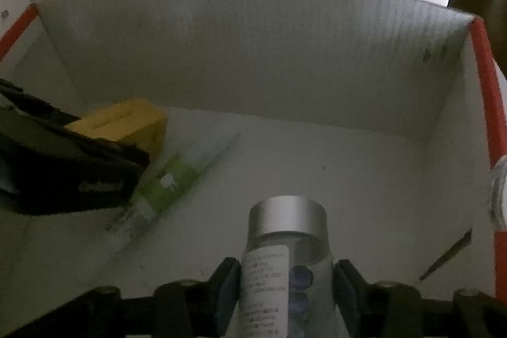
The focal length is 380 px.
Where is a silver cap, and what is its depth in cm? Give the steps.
Position in the image: (275, 214)
Edges: (249, 217), (326, 220)
Span in pixels = √((326 - 249)² + (220 - 217)²) = 77 px
Actual span ≈ 3.3 cm
Distance from the camera = focal length × actual span / span in pixels = 380 × 3.3 / 77 = 16.3 cm
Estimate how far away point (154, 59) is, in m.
0.229
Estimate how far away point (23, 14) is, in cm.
17.3
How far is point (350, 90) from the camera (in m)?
0.225
